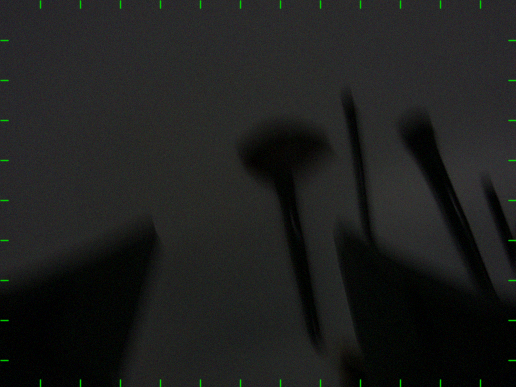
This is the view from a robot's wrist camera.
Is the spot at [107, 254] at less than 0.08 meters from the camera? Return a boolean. false
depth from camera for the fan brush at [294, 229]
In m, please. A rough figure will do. 0.27
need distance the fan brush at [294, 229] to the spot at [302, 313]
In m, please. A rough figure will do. 0.07
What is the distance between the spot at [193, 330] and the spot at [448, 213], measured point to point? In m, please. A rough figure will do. 0.24
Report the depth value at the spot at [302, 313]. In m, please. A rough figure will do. 0.27
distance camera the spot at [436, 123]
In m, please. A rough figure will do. 0.26
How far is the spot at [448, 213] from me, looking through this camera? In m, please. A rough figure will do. 0.25
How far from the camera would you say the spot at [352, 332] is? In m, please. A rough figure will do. 0.26
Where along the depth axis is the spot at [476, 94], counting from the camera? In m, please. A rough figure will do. 0.26
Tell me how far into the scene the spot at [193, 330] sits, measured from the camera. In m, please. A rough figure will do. 0.29
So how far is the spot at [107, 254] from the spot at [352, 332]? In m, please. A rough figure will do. 0.22
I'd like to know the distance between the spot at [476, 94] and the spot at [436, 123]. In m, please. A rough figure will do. 0.04
